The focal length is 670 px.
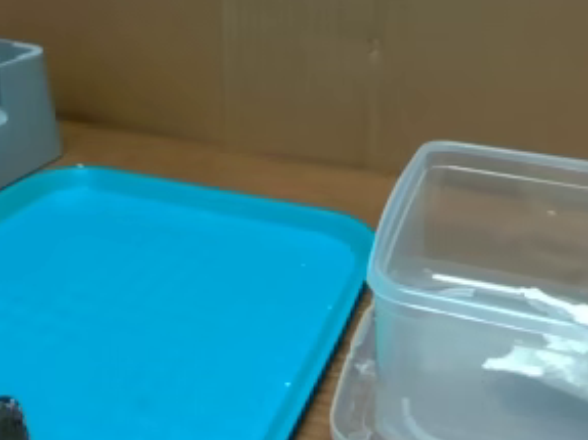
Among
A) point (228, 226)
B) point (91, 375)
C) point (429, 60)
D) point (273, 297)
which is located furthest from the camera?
point (429, 60)

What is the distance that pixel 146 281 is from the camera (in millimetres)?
461

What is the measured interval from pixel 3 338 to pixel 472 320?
10.86 inches

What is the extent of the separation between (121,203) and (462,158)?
28.6cm

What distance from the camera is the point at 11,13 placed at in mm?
721

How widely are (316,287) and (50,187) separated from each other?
25.7 centimetres

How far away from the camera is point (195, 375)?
378mm

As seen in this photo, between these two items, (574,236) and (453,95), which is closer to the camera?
(574,236)

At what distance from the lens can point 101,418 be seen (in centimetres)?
34.8

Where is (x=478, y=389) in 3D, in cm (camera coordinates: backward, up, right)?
(-29.9, -7.7, 8.4)

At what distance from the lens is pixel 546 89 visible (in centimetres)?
55.4

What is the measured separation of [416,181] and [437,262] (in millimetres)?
99

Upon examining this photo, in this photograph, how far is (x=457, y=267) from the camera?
1.515ft

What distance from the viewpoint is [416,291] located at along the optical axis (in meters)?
0.285

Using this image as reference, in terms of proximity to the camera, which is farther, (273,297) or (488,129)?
(488,129)

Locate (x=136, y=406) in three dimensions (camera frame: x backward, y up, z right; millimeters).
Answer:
(-357, -97, -81)

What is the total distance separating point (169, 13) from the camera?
0.647 m

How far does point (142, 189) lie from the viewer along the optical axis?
56.9cm

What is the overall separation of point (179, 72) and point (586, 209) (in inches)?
16.65

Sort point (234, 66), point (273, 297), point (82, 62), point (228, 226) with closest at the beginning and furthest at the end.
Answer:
1. point (273, 297)
2. point (228, 226)
3. point (234, 66)
4. point (82, 62)

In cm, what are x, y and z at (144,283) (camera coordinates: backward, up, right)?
(-45.8, -4.2, -9.9)

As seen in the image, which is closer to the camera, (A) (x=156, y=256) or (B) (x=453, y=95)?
(A) (x=156, y=256)

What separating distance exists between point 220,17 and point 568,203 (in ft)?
1.224
